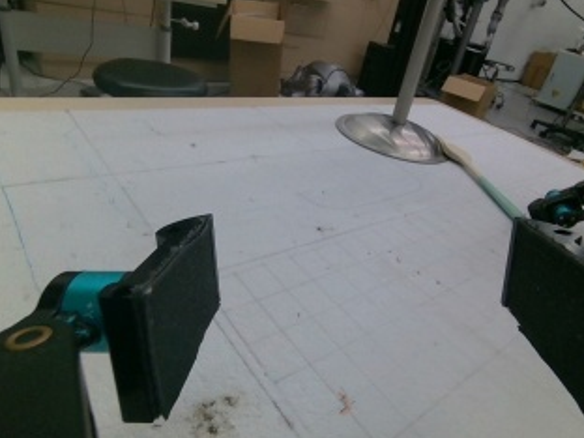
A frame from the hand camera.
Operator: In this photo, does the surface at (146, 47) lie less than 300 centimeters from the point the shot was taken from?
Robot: yes
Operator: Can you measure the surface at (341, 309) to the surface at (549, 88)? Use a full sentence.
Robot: As the crow flies, the surface at (341, 309) to the surface at (549, 88) is 402.6 centimeters.
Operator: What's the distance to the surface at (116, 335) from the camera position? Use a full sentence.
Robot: The surface at (116, 335) appears at a camera distance of 6.7 centimeters.
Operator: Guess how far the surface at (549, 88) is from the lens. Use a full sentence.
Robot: The surface at (549, 88) lies at roughly 337.0 centimeters from the camera.
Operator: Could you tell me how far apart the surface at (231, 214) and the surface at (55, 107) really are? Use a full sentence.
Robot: In the real scene, the surface at (231, 214) and the surface at (55, 107) are separated by 22.6 centimeters, point to point.
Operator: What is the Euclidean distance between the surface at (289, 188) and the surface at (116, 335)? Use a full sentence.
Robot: The surface at (116, 335) lies at a distance from the surface at (289, 188) of about 27.4 centimeters.
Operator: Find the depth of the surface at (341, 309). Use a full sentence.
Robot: Along the camera's viewing axis, the surface at (341, 309) is 22.5 centimeters out.
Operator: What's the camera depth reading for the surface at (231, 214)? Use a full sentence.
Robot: The surface at (231, 214) lies at roughly 28.8 centimeters from the camera.
